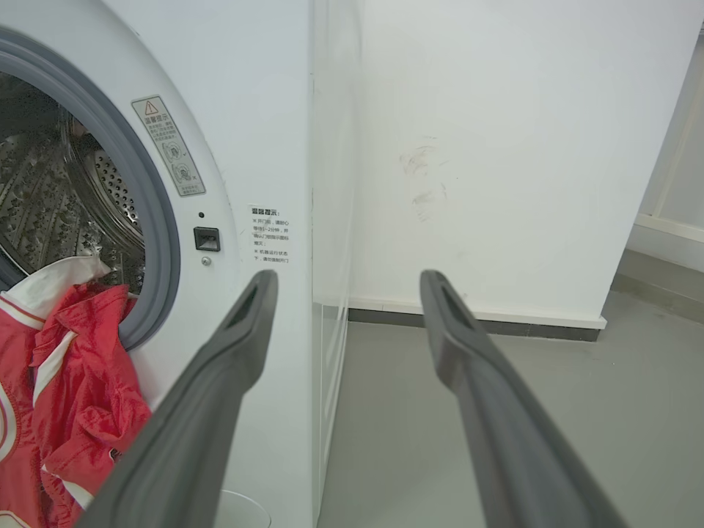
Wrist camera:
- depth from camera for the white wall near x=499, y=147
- 82.8 centimetres
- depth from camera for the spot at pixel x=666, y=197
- 123.4 centimetres
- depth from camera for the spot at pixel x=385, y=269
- 99.2 centimetres
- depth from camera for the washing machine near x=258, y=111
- 25.5 centimetres
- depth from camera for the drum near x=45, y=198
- 63.8 centimetres
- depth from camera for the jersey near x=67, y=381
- 37.6 centimetres
